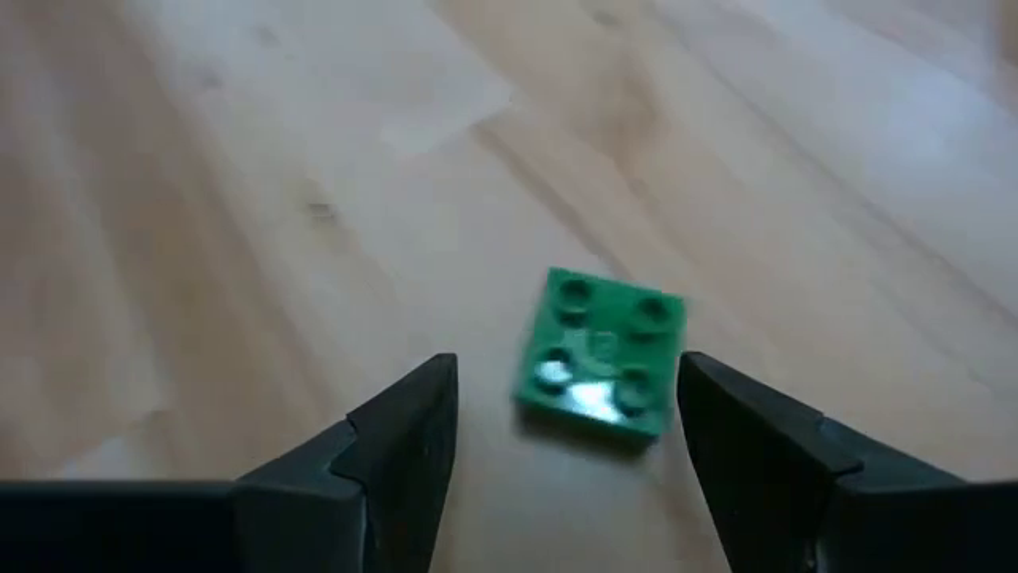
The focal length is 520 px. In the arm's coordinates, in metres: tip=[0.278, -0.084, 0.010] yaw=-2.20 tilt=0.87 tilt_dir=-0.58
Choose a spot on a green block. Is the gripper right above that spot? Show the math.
Green block: pixel (602, 354)
Going straight down, the gripper lands at: (568, 376)
Offset right in the image: about 0.007 m
Offset up in the image: about 0.005 m
Image right, in the arm's axes = (cos(yaw), sin(yaw)) = (cos(-2.20), sin(-2.20)) = (-0.589, -0.808)
Image up, in the arm's axes = (-sin(yaw), cos(yaw)) = (0.808, -0.589)
Move = offset right * image right + offset up * image up = 0.007 * (-0.589, -0.808) + 0.005 * (0.808, -0.589) = (0.000, -0.009) m
Target = tip + move = (0.278, -0.084) + (0.000, -0.009) = (0.278, -0.093) m
Length of the move = sqrt(0.000^2 + (-0.009)^2) = 0.009 m
Lined up (within 0.02 m)? 0.009 < 0.02, so yes
